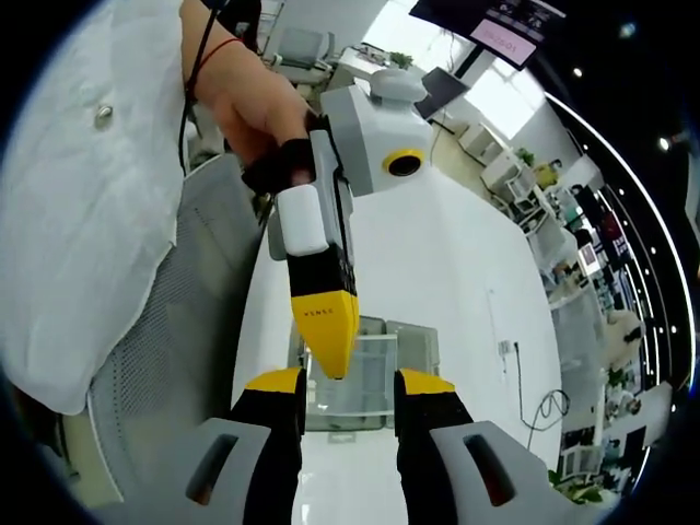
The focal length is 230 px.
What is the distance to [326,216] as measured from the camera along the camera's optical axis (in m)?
0.10

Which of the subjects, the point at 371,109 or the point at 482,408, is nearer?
the point at 371,109

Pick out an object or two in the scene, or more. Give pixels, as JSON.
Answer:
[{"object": "white mesh chair", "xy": [185, 362]}, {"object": "box", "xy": [366, 377]}]

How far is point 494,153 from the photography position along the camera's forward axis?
3614 millimetres

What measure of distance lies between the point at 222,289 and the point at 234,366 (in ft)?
0.36

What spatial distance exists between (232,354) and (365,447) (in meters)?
0.24

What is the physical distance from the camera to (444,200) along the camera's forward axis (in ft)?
2.29

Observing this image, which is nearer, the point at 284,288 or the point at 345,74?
the point at 284,288

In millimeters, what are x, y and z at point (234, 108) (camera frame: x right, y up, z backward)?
(-85, 117, -124)

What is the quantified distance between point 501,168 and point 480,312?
3710 millimetres

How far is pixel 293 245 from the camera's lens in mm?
103

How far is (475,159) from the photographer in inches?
157.63

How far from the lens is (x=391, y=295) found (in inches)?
16.46

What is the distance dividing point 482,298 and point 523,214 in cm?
339.6

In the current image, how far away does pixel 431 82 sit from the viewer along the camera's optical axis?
695 millimetres

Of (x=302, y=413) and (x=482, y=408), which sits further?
(x=482, y=408)

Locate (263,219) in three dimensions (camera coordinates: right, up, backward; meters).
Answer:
(-0.154, 0.085, -0.379)

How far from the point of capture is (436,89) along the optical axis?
26.10 inches
